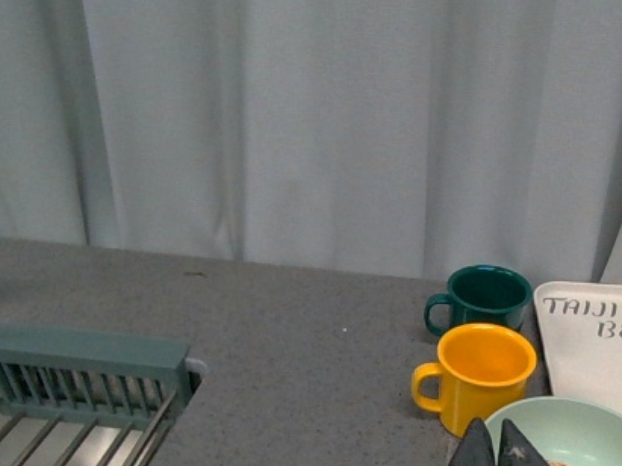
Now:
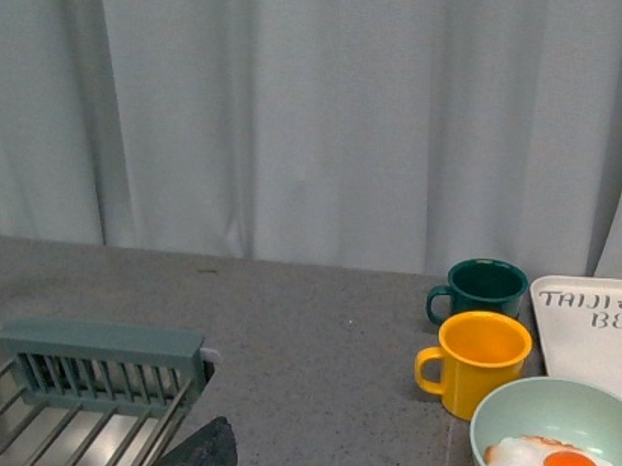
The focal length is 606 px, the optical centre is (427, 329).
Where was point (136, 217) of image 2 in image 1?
[121, 216]
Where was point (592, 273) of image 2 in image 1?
[598, 278]
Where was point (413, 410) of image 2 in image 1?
[410, 428]
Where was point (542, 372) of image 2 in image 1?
[547, 388]
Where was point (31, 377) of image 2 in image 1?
[6, 387]
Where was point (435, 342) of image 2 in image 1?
[433, 356]
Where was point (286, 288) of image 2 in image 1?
[278, 292]
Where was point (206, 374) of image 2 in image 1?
[192, 385]
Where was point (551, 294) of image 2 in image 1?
[555, 300]
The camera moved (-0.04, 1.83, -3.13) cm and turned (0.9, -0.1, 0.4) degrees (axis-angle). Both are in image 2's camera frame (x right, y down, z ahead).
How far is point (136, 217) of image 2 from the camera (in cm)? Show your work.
Match in image 1: (121, 216)
Lens distortion: small
With the camera's turn undone = (121, 216) rotated by (-0.9, 0.1, -0.4) degrees = (122, 228)
Parallax in x = 122 - 136 = -14 px
Pixels from centre = 122 - 427 = -305 px
Depth = (focal length × move right - pixels from centre × move ahead) / parallax = (606 × (-0.04) - (-305) × (-3.13)) / (-14) = (-24.24 - 954.65) / (-14) = -978.89 / (-14) = 69.9 cm
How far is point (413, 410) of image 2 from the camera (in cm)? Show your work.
Match in image 1: (410, 428)
Lens distortion: small
With the camera's turn undone = (410, 428) rotated by (-0.9, 0.1, -0.4) degrees = (412, 438)
Parallax in y = 438 - 410 = 28 px
Pixels from centre = 438 - 329 = 109 px
Depth = (focal length × move down - pixels from centre × move ahead) / parallax = (606 × 1.83 - 109 × (-3.13)) / 28 = (1108.98 - (-341.17)) / 28 = 1450.15 / 28 = 51.8 cm
